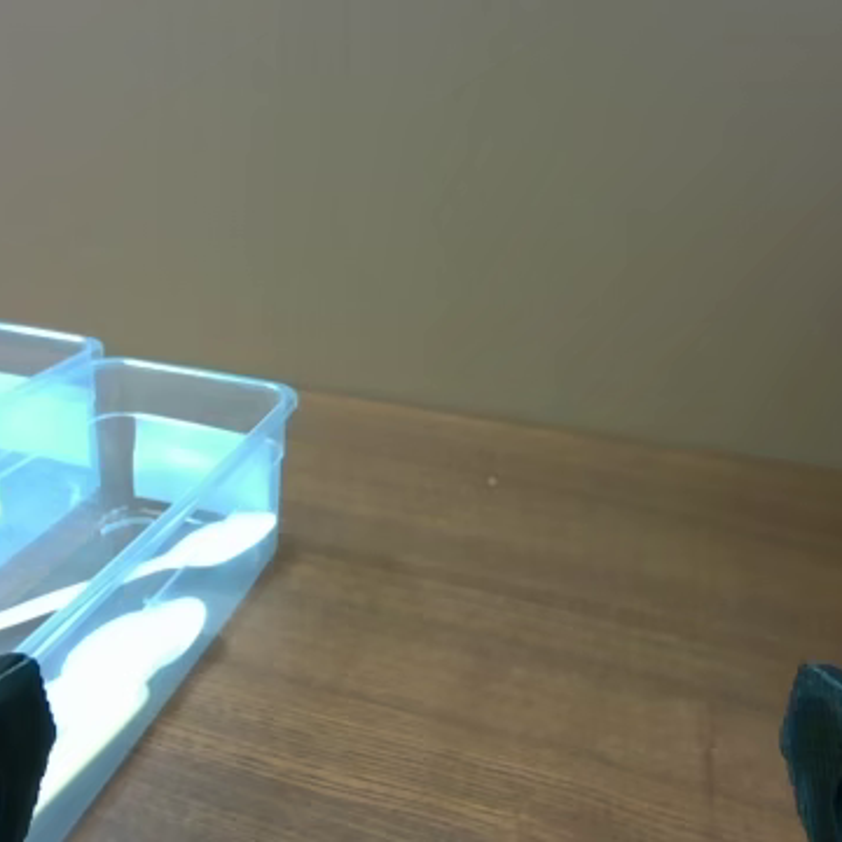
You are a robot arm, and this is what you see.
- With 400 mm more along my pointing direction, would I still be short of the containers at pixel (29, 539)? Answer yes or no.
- No.
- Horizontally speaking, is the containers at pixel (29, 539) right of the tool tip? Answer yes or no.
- No.
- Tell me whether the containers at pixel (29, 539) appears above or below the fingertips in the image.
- Above.
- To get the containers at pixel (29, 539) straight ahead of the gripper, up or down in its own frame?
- Down.
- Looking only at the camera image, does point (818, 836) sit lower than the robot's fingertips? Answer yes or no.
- Yes.
